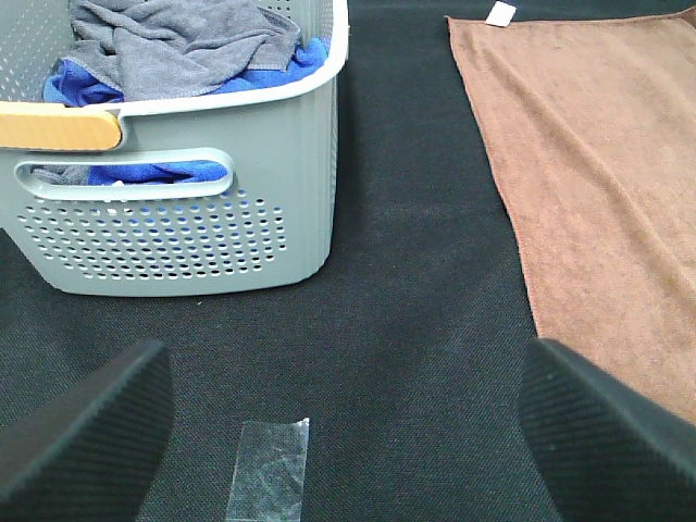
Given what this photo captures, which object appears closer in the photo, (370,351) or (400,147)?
(370,351)

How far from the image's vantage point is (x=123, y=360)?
104 millimetres

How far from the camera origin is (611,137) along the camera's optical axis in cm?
55.5

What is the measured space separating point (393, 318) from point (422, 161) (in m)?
0.186

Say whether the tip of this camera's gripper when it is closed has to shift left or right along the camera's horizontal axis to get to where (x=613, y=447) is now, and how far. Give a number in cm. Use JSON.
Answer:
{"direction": "right", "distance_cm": 4.2}

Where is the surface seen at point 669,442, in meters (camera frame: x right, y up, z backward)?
(0.046, -0.029, -0.077)

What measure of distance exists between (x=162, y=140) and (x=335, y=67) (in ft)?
0.338

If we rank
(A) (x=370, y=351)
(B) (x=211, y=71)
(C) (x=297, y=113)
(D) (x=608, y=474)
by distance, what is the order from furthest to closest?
1. (B) (x=211, y=71)
2. (A) (x=370, y=351)
3. (C) (x=297, y=113)
4. (D) (x=608, y=474)

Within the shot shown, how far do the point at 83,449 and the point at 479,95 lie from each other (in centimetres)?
59.0

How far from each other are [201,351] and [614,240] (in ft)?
1.160

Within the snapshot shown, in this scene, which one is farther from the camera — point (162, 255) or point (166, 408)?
point (162, 255)

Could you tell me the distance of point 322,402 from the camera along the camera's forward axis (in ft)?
1.223

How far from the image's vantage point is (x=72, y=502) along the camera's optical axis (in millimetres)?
79

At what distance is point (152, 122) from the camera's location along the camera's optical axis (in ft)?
0.932

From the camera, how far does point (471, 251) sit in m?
0.459

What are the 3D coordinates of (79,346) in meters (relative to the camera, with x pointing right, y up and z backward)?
(-0.198, -0.081, -0.402)

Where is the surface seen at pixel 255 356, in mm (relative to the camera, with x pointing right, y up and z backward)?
(-67, -88, -396)

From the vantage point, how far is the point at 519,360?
0.393m

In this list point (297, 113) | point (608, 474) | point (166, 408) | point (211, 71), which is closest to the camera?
point (608, 474)

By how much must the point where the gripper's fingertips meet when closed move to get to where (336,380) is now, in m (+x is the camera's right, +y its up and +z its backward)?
(-0.007, -0.070, -0.263)

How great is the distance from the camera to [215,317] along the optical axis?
418mm

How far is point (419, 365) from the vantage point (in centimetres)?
39.0

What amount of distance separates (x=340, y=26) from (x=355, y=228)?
0.623 ft

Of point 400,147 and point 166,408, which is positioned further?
point 400,147

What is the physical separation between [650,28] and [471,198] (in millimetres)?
406

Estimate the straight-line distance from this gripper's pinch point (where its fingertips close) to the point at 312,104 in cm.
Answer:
20.9

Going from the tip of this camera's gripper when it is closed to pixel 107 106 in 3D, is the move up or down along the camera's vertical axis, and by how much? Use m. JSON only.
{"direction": "up", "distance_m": 0.099}
